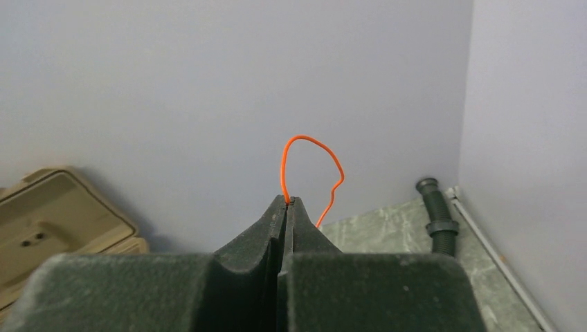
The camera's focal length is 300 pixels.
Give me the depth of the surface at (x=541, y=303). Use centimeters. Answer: ~55.1 cm.
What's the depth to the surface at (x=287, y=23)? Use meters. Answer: ~0.480 m.
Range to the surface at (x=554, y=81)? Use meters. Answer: ~0.378 m.
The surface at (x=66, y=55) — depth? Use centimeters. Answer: ~46.9 cm.
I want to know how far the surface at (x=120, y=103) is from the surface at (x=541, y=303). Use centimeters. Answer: ~85.0 cm.
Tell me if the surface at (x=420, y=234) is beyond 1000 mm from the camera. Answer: No.
